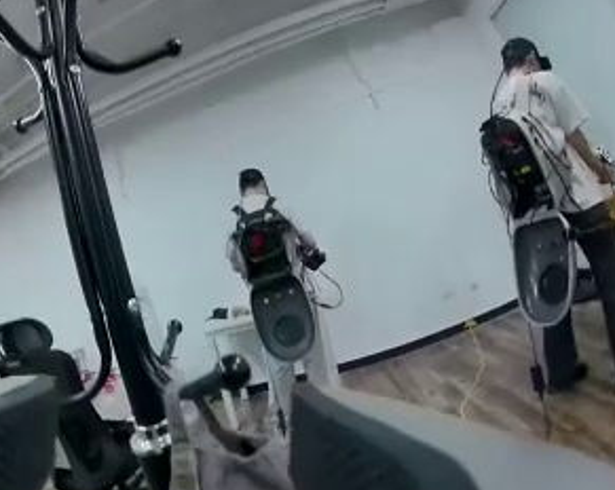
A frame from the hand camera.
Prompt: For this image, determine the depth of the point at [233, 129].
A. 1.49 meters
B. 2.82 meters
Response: B.

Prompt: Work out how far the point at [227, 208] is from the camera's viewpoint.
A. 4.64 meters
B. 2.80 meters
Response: B.

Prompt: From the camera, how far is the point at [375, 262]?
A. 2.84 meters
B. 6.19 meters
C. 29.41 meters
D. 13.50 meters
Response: A.

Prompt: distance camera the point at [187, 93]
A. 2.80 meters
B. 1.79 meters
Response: A.

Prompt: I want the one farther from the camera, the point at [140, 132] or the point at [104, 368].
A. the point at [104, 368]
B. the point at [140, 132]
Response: B.

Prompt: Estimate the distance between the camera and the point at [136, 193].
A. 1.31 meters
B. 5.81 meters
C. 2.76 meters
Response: C.

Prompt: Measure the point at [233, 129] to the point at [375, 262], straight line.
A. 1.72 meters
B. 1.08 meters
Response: A.

